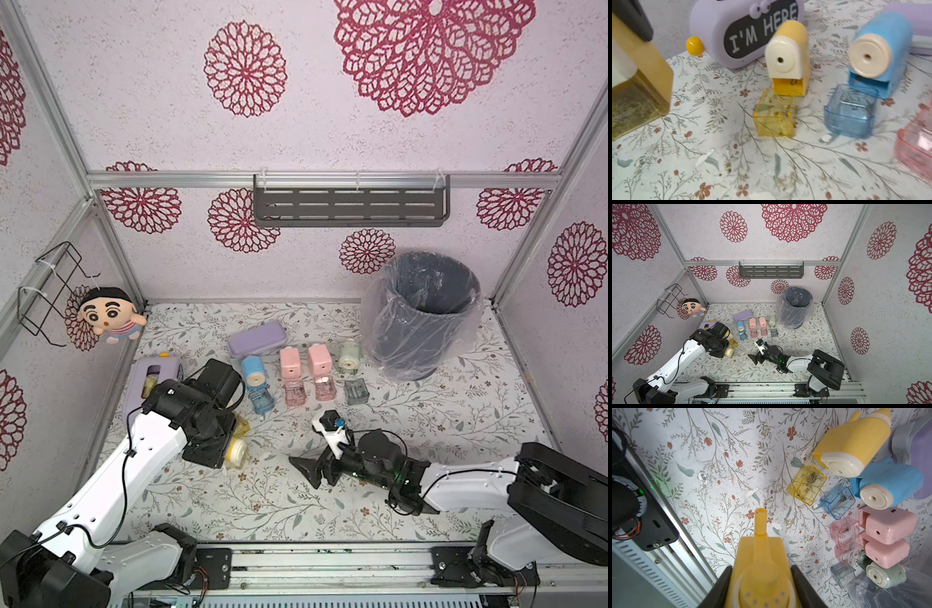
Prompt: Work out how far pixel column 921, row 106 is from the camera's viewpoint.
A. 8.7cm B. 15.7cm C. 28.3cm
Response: C.

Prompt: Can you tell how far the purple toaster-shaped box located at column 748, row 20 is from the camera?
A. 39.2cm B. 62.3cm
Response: A.

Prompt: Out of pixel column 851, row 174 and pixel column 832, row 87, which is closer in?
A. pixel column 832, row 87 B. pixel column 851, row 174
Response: B.

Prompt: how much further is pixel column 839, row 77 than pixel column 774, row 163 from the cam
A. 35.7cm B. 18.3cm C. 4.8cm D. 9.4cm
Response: D.

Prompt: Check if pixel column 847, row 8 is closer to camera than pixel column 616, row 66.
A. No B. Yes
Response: A.

